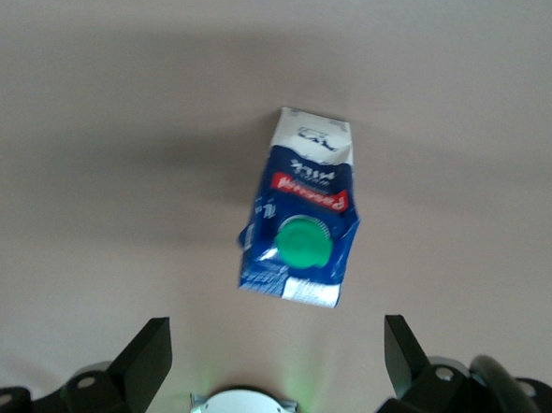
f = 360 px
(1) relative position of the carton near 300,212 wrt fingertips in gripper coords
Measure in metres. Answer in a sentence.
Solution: In gripper coordinates, the offset from the fingertips to the carton near 300,212 is 0.011 m to the right, 0.036 m up and 0.080 m forward.
